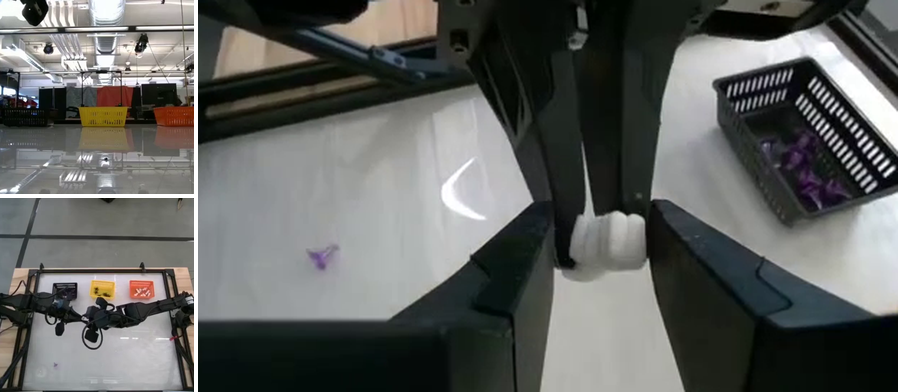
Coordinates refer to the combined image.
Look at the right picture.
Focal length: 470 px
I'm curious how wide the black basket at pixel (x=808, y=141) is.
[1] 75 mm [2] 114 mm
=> [2]
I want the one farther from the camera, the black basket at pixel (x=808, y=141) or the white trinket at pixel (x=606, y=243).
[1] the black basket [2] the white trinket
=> [1]
